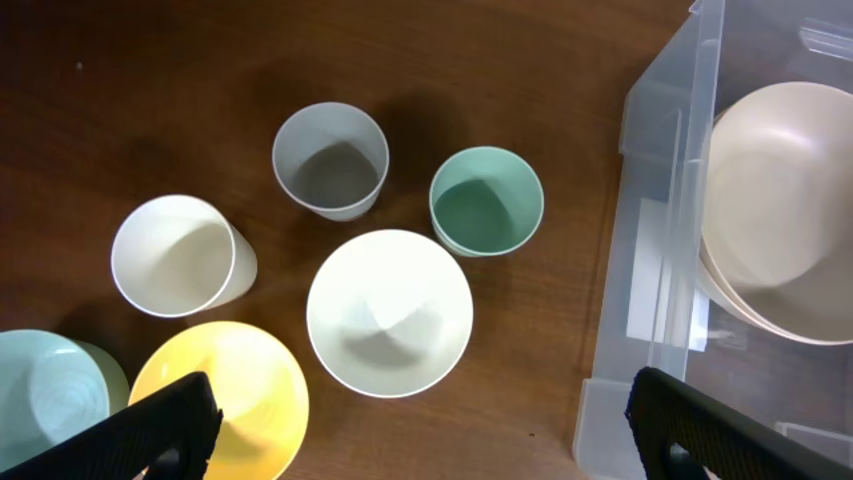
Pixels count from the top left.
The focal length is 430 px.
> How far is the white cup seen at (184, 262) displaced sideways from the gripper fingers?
About 19.3 centimetres to the left, I think.
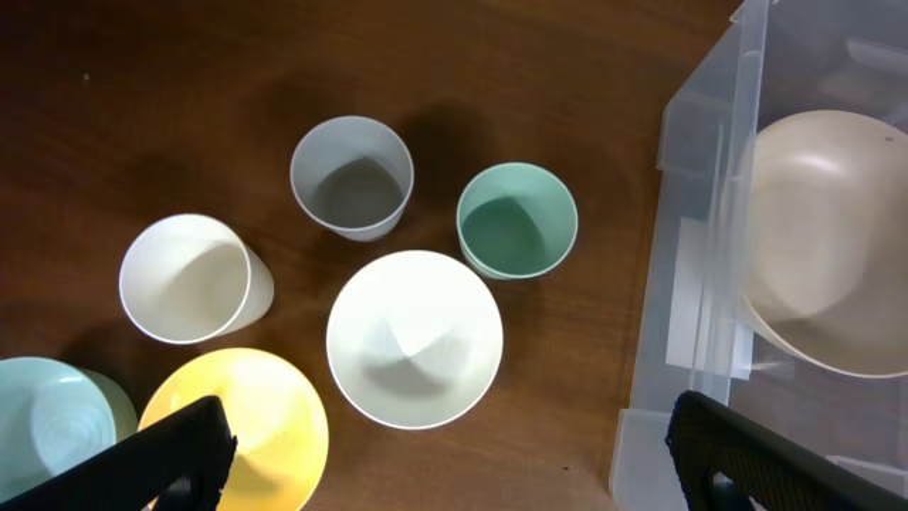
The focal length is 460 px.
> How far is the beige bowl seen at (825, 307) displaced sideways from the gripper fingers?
About 31.3 centimetres to the right, I think.
